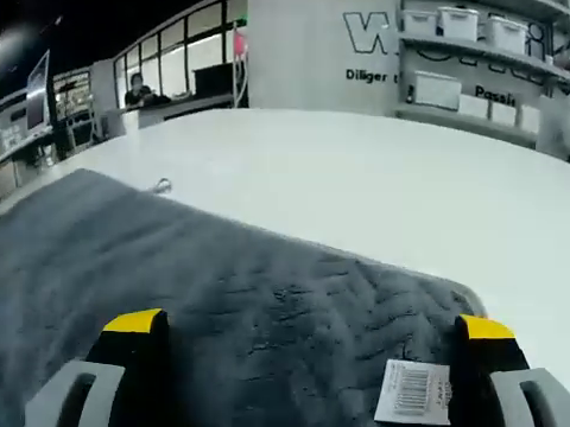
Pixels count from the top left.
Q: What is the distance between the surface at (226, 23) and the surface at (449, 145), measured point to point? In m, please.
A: 4.123m
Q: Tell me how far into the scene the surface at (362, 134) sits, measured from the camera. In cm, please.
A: 51.6cm
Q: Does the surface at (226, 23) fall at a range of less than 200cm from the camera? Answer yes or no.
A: no
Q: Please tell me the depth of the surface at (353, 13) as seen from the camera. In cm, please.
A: 183.2cm
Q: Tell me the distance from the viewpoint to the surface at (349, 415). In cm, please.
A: 7.7cm
